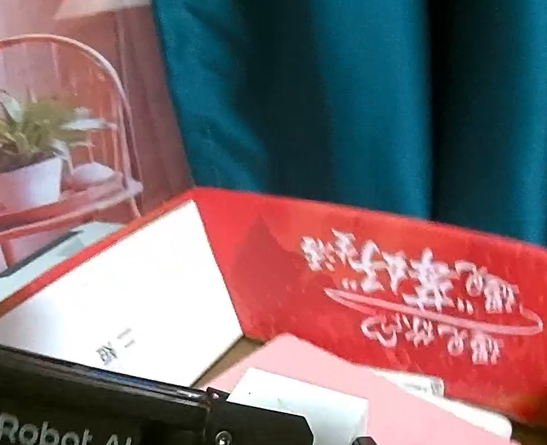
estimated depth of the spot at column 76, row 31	32 inches
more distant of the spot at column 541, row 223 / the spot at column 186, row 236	the spot at column 541, row 223
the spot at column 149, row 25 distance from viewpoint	35 inches
